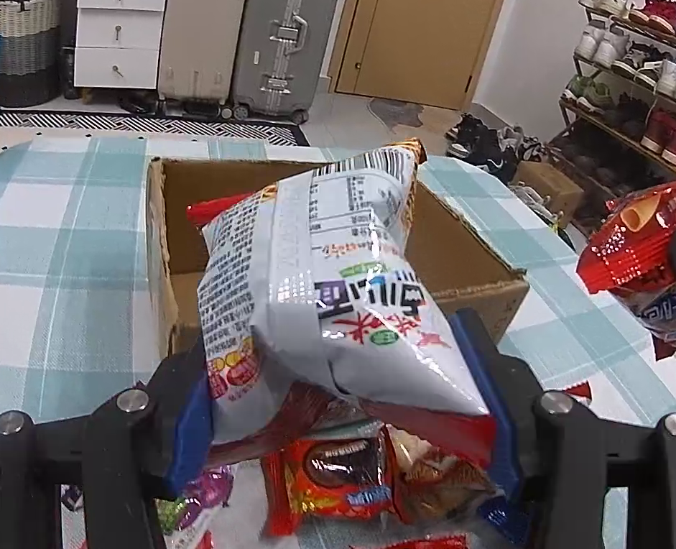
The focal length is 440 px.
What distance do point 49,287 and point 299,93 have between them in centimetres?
199.9

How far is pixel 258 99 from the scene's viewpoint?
6.911ft

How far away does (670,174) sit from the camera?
1653mm

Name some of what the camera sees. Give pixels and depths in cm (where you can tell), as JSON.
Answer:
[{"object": "white chip bag", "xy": [328, 295], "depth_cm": 8.8}, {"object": "cardboard box", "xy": [491, 286]}]

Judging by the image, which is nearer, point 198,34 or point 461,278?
point 461,278

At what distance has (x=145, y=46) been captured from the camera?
5.923 ft

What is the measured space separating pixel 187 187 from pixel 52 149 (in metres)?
0.374

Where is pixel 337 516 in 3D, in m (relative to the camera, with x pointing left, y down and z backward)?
(0.001, 0.170, -0.276)

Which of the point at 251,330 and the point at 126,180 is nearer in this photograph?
the point at 251,330

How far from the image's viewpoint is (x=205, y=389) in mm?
90

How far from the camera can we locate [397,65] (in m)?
2.716

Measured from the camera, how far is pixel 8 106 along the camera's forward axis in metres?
1.736

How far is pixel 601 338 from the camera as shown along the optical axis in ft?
1.705

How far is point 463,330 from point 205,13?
2.157 m

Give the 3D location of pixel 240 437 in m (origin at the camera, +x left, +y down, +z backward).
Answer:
(0.022, 0.038, -0.094)

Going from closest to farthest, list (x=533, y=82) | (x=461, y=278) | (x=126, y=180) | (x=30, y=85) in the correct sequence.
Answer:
1. (x=461, y=278)
2. (x=126, y=180)
3. (x=30, y=85)
4. (x=533, y=82)

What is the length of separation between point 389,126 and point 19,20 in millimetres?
2164

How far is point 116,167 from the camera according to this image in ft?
1.878
